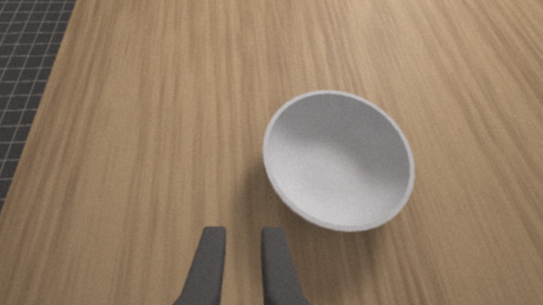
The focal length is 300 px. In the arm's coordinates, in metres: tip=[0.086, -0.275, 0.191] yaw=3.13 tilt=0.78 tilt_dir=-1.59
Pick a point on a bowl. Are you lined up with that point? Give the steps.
Bowl: pixel (338, 161)
Going straight down, the gripper lands at: (242, 264)
Offset right in the image ≈ 0.070 m
Offset up in the image ≈ 0.071 m
Image right, in the arm's axes = (cos(yaw), sin(yaw)) = (cos(3.13), sin(3.13)) = (-1.000, 0.012)
Image up, in the arm's axes = (-sin(yaw), cos(yaw)) = (-0.012, -1.000)
Move = offset right × image right + offset up × image up = 0.070 × (-1.000, 0.012) + 0.071 × (-0.012, -1.000) = (-0.071, -0.070) m
Target = tip + move = (0.086, -0.275) + (-0.071, -0.070) = (0.015, -0.345) m
Distance to move = √((-0.071)² + (-0.070)²) = 0.100 m
Lined up (within 0.02 m)? 0.100 ≥ 0.02, so no
